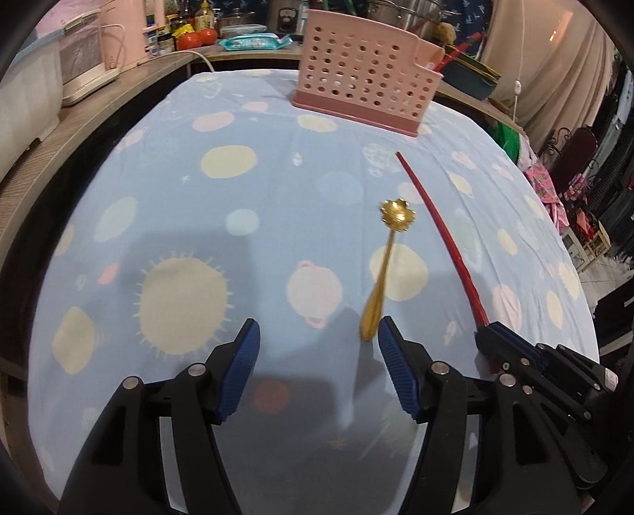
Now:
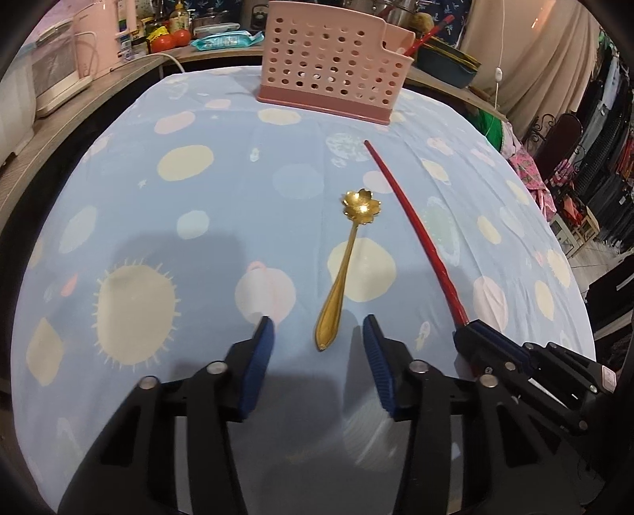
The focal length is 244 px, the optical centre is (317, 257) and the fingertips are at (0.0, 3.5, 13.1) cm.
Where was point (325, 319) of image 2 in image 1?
[368, 315]
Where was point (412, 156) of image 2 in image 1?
[440, 169]
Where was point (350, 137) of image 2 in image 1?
[384, 148]
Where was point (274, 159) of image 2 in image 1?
[314, 164]
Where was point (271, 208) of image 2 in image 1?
[316, 212]
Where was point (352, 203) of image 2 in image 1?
[390, 211]
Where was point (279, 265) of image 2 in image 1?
[327, 265]
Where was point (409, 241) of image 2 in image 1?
[438, 248]
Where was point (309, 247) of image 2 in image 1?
[352, 249]
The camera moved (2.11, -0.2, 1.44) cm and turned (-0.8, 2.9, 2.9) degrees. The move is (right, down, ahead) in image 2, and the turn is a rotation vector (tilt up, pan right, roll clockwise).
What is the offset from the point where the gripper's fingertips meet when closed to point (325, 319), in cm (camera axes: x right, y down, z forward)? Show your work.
In image 1: (368, 315)
Lens distortion: small
With the camera's turn undone = (368, 315) rotated by (0.8, -2.9, -2.9) degrees = (358, 309)
Shift in x = 358 - 325 = 33 px
Pixels from centre = 358 - 317 = 41 px
Depth = (focal length * move right - pixels from centre * move ahead) / shift = (244 * 2.11 - 41 * 1.44) / 33 = (514.84 - 59.04) / 33 = 455.8 / 33 = 13.8 cm
Right of the camera = (x - centre x) * depth / focal length = (325 - 317) * 13.8 / 244 = 0.5 cm
Down from the camera = (y - centre y) * depth / focal length = (319 - 257) * 13.8 / 244 = 3.5 cm
Offset = (right, down, depth) - fingertips = (0.5, 3.5, 13.8) - (0.0, 3.5, 13.1) = (0.5, 0.0, 0.7) cm
Would the fingertips close on that exact spot? maybe
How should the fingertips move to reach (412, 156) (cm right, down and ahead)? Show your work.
In image 1: (440, 169)
Lens distortion: too large to triangulate
Depth by eye ≈ 24.6 cm
Right of the camera ≈ 10.8 cm
Down from the camera ≈ -11.4 cm
Offset = (right, down, depth) - fingertips = (10.8, -11.4, 24.6) - (0.0, 3.5, 13.1) = (10.8, -14.9, 11.5) cm
Would the fingertips close on that exact spot? no
